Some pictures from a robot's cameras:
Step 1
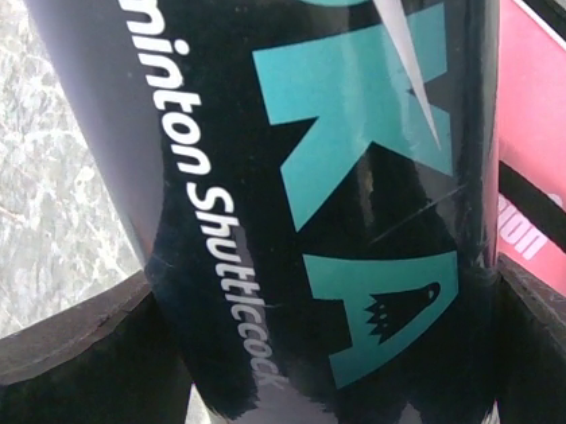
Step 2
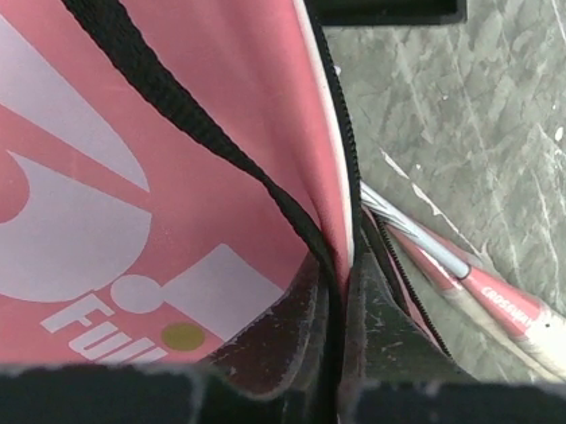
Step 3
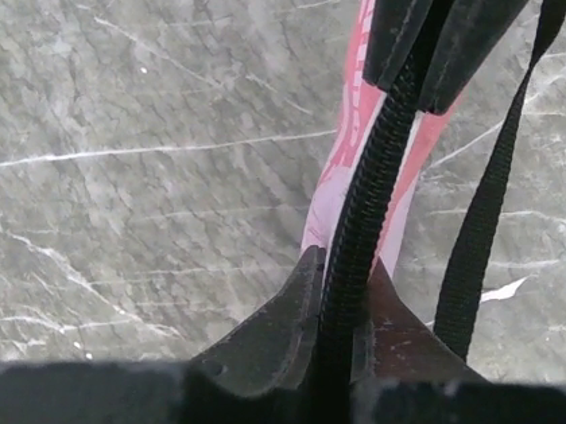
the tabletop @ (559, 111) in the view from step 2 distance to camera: 11.9 inches
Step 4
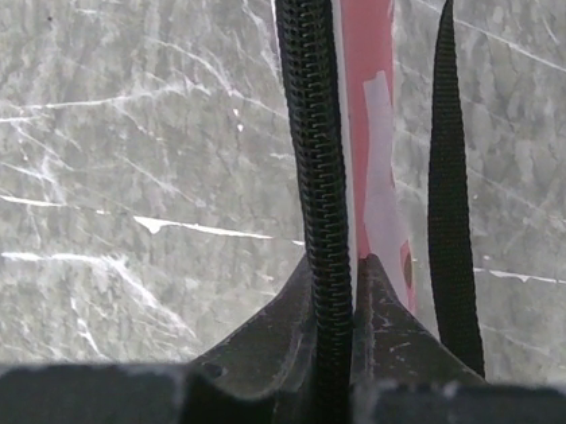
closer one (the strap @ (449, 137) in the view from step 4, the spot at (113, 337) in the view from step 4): the strap @ (449, 137) in the view from step 4
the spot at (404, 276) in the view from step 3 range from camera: 12.8 inches
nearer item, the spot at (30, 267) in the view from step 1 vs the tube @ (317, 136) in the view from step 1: the tube @ (317, 136) in the view from step 1
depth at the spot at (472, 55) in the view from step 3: 3.1 inches
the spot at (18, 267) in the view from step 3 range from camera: 15.7 inches
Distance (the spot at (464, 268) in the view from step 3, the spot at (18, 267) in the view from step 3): 11.0 inches
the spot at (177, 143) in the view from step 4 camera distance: 16.0 inches
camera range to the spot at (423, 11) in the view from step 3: 3.0 inches
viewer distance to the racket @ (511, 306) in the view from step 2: 11.6 inches
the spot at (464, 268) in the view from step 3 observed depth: 12.4 inches
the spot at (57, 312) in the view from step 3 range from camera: 15.3 inches
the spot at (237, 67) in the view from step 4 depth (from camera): 15.3 inches
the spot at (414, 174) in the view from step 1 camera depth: 3.0 inches
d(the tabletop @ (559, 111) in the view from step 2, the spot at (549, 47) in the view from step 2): 1.4 inches
